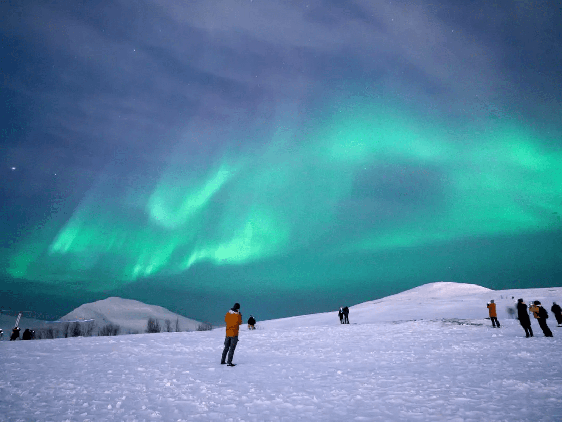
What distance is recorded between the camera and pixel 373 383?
32.9 feet

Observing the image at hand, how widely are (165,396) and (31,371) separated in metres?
5.96

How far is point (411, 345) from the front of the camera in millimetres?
17828

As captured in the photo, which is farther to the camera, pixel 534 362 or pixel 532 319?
pixel 532 319

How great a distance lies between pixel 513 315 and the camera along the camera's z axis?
34938mm

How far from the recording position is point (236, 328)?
13.1m

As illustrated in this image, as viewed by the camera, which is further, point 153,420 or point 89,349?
point 89,349

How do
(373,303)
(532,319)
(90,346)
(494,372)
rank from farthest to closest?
1. (373,303)
2. (532,319)
3. (90,346)
4. (494,372)

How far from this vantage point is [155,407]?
314 inches

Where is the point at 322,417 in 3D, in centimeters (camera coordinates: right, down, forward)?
(88, 436, 728)

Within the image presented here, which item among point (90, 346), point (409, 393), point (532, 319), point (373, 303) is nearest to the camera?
point (409, 393)

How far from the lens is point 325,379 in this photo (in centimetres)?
1082

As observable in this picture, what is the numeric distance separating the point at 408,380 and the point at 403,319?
31.7 meters

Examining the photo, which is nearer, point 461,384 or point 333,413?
point 333,413

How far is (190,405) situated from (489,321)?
28.4 metres

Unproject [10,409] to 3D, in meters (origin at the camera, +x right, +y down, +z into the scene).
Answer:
(-6.00, 4.39, 7.62)

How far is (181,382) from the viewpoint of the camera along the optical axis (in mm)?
10469

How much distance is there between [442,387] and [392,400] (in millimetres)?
1894

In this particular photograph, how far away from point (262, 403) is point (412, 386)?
4.22 meters

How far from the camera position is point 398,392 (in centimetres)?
890

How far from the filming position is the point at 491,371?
35.5ft

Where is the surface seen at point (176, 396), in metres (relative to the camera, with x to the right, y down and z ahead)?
(-2.71, 4.80, 8.92)

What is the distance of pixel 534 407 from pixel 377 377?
4285 mm
